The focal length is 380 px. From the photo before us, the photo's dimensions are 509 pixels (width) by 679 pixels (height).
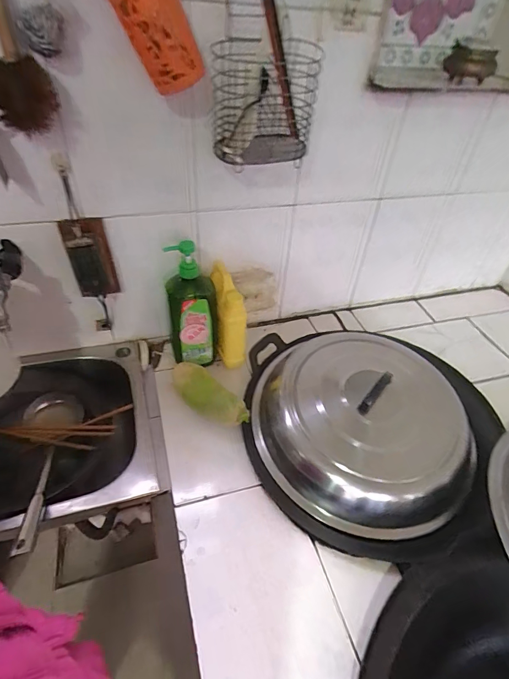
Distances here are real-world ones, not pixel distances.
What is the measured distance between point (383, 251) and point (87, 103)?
0.71 meters

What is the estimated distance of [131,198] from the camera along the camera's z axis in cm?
67.8

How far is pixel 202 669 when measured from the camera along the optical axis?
48.2 centimetres

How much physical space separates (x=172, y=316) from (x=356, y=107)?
1.759ft

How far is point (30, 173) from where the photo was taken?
59.0 cm

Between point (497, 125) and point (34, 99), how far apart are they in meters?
0.85

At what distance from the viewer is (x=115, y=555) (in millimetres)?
1316

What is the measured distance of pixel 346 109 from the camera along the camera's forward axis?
680 millimetres

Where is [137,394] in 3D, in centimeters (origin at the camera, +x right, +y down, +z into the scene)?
(-25.4, 11.9, 83.4)

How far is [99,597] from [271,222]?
1.21 m

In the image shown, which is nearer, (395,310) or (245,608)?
(245,608)

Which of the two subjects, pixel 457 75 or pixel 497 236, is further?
pixel 497 236

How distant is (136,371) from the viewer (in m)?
0.83

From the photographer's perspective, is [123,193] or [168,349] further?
[168,349]

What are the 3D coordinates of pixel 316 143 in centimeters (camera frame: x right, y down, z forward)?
(11.1, -35.1, 68.7)

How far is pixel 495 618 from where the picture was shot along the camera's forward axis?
55.4 centimetres

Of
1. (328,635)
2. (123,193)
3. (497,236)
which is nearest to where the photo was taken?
(328,635)

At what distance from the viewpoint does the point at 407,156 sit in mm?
813

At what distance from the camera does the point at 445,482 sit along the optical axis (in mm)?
638

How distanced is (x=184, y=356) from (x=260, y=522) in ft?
1.16

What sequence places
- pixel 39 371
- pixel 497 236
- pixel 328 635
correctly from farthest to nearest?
pixel 497 236
pixel 39 371
pixel 328 635

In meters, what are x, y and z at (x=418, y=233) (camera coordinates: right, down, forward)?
(0.404, -0.260, 0.948)

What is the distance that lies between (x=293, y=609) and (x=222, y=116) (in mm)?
733
